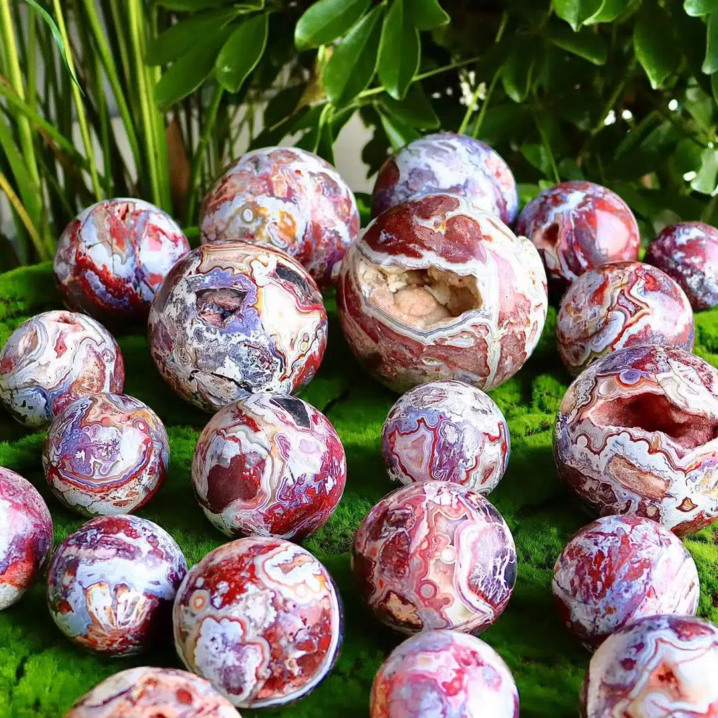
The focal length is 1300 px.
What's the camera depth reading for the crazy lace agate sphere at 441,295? Estimated at 55.9 centimeters.
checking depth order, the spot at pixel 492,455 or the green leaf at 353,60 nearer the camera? The spot at pixel 492,455 is the nearer one.
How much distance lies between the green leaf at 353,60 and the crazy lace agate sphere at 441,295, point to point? 15.4 centimeters
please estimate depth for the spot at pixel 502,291 Maybe 54.9 centimeters.
